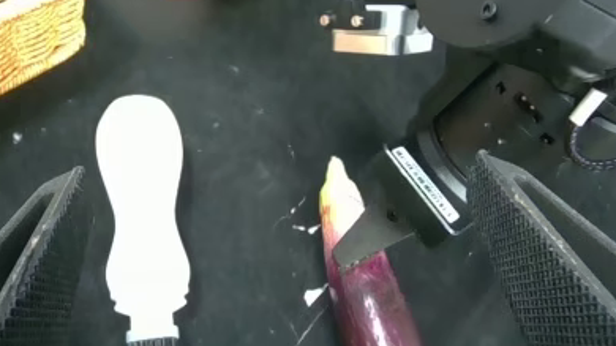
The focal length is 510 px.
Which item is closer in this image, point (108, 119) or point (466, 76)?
point (466, 76)

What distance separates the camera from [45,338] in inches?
3.45

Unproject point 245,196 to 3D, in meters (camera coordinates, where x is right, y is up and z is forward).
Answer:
(-0.040, -0.015, 0.319)

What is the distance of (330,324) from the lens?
306 millimetres

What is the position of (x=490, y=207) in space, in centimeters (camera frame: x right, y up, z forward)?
(3.9, -0.8, 11.6)

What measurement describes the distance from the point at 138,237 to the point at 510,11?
7.61 inches

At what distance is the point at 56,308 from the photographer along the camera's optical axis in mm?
93

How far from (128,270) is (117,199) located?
0.043 metres

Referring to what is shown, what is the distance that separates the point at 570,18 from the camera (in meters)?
0.166

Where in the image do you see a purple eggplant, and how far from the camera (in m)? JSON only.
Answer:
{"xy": [383, 334], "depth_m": 0.282}

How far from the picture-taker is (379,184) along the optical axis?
0.231 meters

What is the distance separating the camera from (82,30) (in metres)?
0.311

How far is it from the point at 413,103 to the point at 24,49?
28.7 centimetres

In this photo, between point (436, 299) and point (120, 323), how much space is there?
0.677ft

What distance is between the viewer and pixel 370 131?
39.2 cm

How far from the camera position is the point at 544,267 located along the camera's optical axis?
0.098 metres

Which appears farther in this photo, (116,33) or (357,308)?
(116,33)

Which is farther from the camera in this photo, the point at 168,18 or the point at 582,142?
the point at 168,18
